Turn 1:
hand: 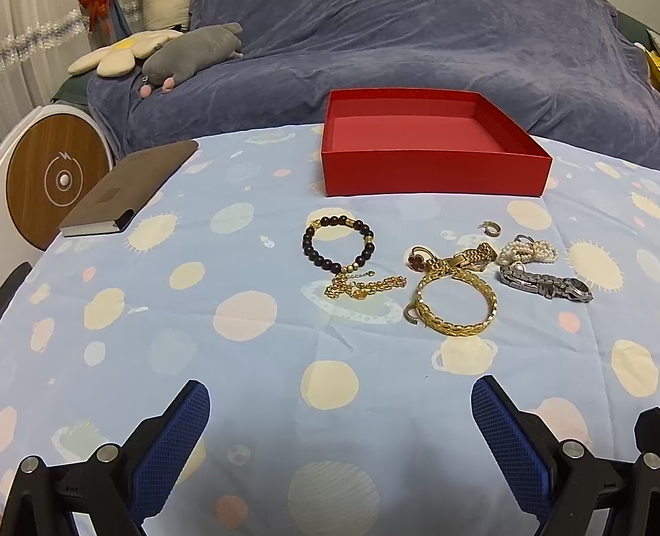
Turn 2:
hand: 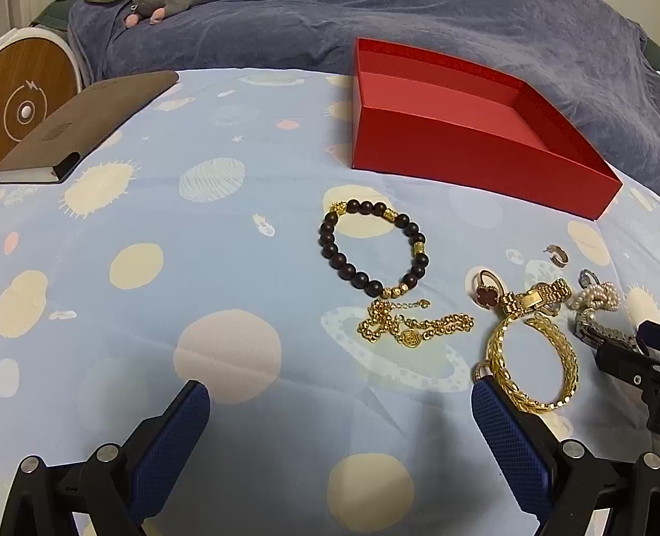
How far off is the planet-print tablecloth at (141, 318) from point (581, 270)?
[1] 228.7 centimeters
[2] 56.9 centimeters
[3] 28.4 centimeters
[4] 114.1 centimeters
3
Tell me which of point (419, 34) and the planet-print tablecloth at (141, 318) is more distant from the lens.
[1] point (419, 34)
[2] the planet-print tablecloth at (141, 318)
1
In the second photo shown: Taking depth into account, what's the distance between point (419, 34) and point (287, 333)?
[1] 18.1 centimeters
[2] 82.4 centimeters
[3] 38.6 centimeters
2
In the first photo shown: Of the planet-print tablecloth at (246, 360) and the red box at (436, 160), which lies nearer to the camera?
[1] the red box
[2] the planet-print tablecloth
2
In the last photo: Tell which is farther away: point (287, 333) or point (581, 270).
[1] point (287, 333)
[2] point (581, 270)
2
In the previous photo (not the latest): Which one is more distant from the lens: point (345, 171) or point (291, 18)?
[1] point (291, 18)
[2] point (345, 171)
1
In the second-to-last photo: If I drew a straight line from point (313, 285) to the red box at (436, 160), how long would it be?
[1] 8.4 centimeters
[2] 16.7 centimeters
2
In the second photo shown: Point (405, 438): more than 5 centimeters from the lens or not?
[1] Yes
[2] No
1
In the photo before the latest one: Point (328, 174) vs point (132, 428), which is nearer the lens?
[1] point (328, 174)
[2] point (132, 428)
2
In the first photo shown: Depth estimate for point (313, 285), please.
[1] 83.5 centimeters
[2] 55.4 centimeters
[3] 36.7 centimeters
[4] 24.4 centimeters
4
